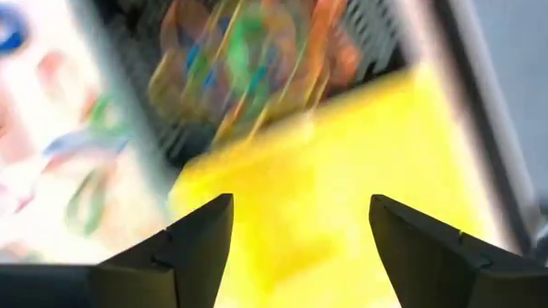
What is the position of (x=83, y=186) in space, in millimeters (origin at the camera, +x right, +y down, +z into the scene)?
(-213, 37, 331)

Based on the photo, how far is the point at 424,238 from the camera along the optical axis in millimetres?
73

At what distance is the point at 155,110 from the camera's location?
0.176 m

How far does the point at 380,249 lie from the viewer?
9.7 centimetres

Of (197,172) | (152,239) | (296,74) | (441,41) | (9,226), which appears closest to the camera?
(152,239)

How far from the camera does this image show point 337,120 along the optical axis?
0.167 metres

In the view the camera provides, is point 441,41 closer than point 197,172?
No

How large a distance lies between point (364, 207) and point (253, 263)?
0.078 metres

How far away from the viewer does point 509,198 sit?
38.6 centimetres

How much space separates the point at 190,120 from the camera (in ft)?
0.602

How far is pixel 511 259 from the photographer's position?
0.199ft

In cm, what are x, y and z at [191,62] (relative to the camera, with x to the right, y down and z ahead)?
(-5.2, -5.8, 18.8)

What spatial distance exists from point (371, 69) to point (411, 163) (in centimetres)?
6.3

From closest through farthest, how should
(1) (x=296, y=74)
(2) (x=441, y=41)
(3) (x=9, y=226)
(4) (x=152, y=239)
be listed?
(4) (x=152, y=239), (1) (x=296, y=74), (3) (x=9, y=226), (2) (x=441, y=41)

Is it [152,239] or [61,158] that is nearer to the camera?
[152,239]

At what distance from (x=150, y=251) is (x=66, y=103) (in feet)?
1.121

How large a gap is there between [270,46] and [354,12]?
0.188 ft

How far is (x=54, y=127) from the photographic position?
0.326 metres

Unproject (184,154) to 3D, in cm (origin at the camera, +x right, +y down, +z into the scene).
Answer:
(-5.0, 0.1, 16.7)

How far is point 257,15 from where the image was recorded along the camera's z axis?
0.622ft

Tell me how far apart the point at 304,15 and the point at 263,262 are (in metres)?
0.159

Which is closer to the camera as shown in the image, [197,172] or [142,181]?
[197,172]

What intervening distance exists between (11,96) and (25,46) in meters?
0.056
